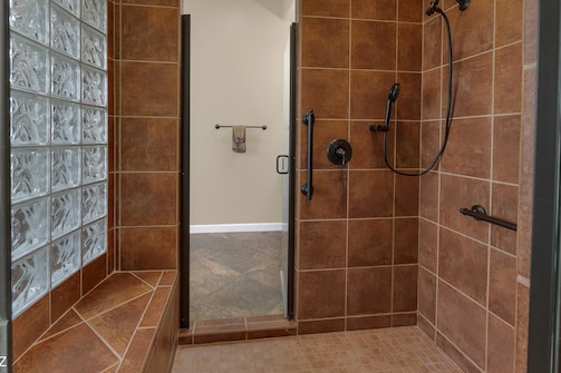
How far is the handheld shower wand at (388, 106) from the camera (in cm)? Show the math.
Opposite edges: (399, 83), (374, 132)
True span ≈ 28.4 cm
Span in pixels = √((399 - 374)² + (132 - 83)²) = 55 px
Focal length ≈ 290 px
Distance from the camera = focal length · true span / span in pixels = 290 · 28.4 / 55 = 149.7 cm
